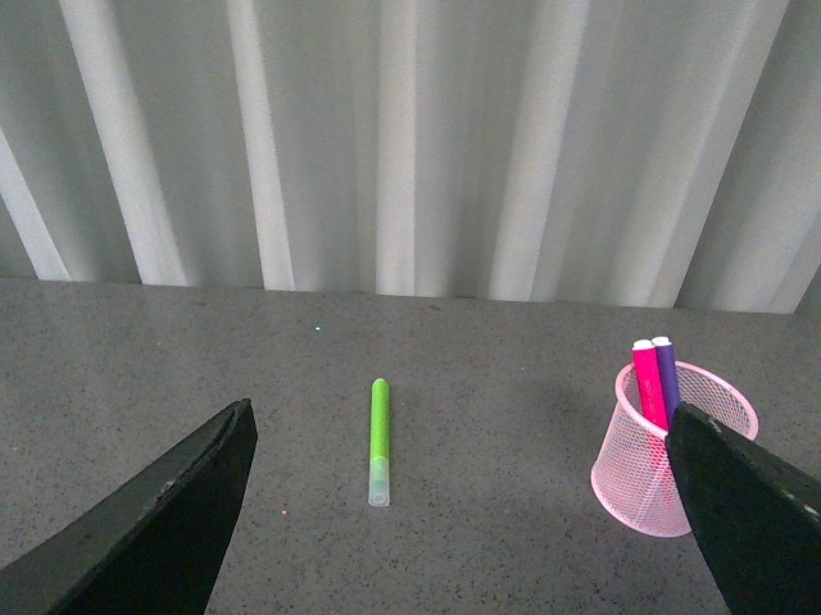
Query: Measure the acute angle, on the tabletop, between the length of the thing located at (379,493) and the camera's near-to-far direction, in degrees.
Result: 4°.
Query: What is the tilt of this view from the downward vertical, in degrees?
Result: 59°.
